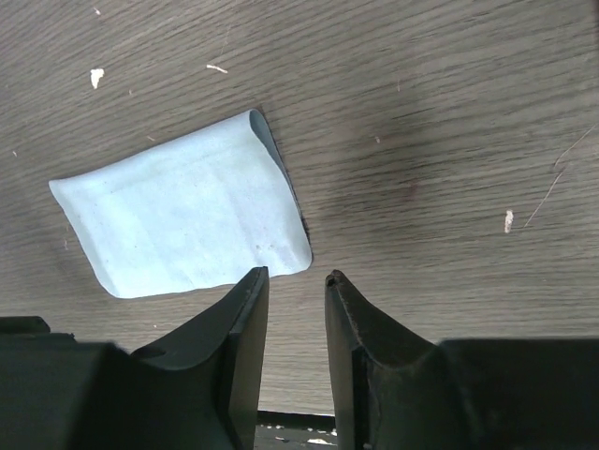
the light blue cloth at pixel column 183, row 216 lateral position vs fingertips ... left: 53 millimeters
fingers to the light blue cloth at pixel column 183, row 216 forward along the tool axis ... 47 millimeters
